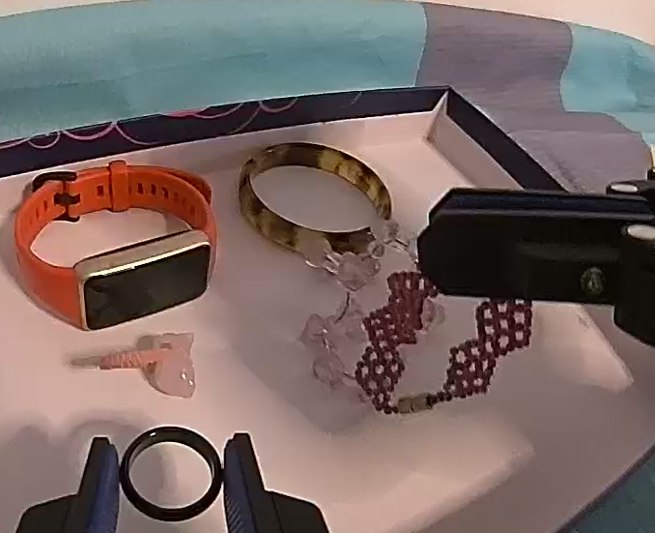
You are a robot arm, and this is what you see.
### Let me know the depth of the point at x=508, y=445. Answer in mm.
181 millimetres

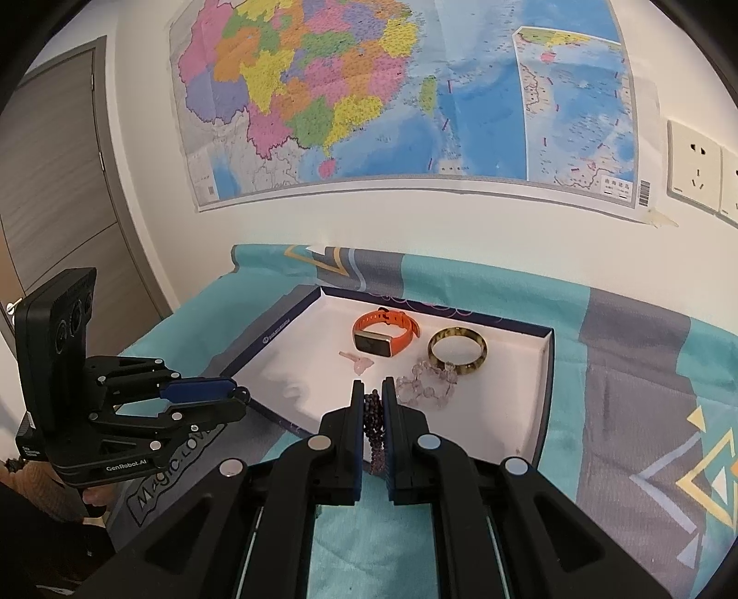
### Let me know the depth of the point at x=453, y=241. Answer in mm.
346 millimetres

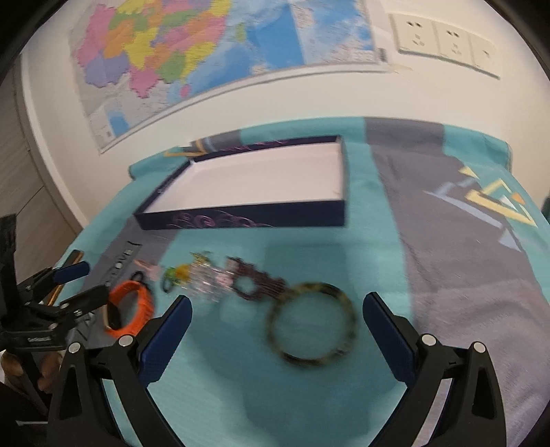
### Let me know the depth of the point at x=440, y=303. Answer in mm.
115 millimetres

